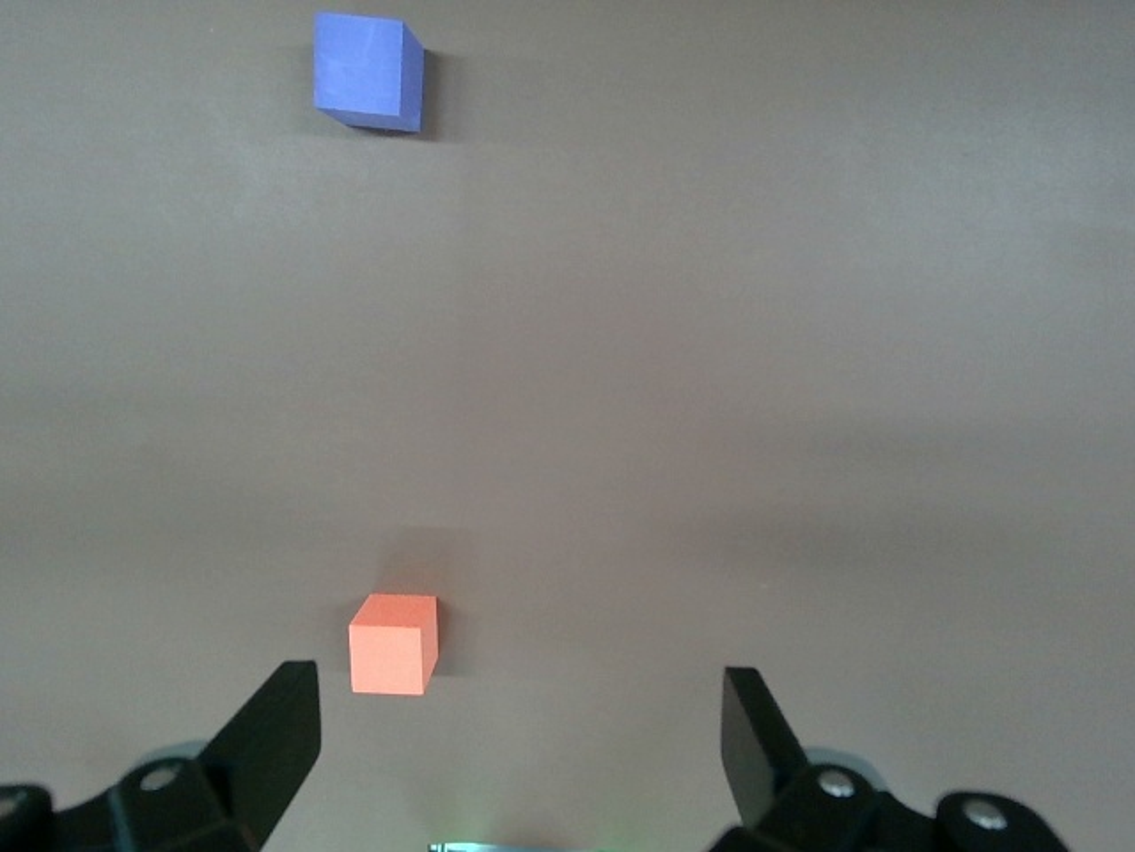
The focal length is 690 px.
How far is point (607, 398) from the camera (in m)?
0.575
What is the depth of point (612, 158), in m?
0.530
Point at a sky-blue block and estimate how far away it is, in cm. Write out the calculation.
Location: (367, 57)
Endpoints: (314, 69), (422, 75)
Size in pixels = sqrt((422 - 314)^2 + (75 - 69)^2) = 108 px
Real size: about 7.4 cm
Depth = focal length * real size / size in pixels = 690 * 7.4 / 108 = 47.3 cm
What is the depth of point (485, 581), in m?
0.616
